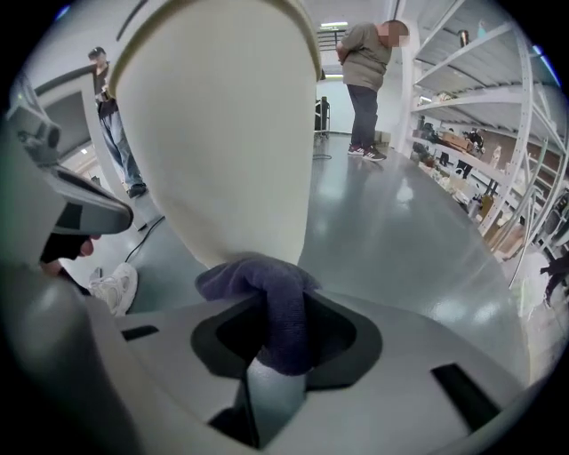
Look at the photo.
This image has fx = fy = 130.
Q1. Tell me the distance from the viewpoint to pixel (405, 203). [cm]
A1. 53.0

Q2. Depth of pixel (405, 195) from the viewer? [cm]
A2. 59.1

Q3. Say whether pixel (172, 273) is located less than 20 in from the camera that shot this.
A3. Yes.

